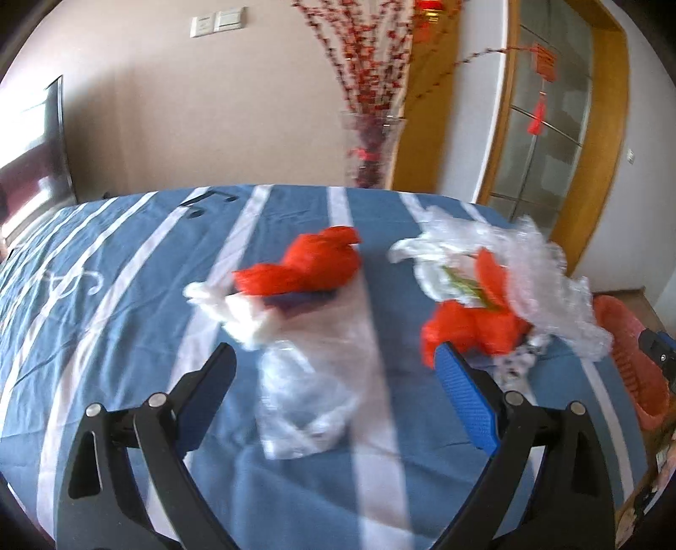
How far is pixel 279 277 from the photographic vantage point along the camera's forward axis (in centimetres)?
19.5

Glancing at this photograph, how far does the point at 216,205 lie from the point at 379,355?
1.114 ft

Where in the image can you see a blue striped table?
(106, 296)

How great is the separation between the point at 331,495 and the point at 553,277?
26.1 cm

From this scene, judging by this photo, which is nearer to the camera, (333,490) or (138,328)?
(333,490)

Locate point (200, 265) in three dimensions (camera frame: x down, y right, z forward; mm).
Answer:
(-12, -148, 257)

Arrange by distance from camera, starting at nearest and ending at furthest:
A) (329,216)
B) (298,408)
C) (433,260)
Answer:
1. (298,408)
2. (433,260)
3. (329,216)

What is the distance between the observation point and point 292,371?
0.160 metres

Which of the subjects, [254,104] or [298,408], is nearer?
[298,408]

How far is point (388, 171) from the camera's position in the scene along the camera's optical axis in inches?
20.58

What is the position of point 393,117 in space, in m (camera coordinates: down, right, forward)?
(-0.306, 0.110, 0.425)

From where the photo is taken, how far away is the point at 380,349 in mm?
196

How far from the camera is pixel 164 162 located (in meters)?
0.717

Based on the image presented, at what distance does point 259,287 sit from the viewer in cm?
18.6

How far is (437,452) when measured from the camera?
0.430 feet

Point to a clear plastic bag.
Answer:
(313, 381)

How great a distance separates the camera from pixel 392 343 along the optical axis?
201 mm

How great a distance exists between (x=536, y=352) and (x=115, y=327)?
0.392 metres

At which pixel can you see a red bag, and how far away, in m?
[304, 265], 0.212 m

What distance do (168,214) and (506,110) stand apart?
1043mm
